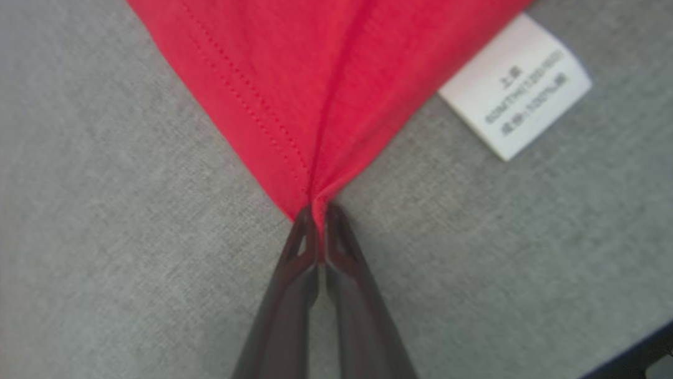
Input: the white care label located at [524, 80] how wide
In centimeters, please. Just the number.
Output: 2.8
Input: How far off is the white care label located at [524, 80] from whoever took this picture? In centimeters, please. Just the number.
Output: 7.3
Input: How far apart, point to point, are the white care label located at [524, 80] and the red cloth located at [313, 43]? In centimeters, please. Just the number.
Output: 5.5
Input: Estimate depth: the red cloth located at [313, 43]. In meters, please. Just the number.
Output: 0.084
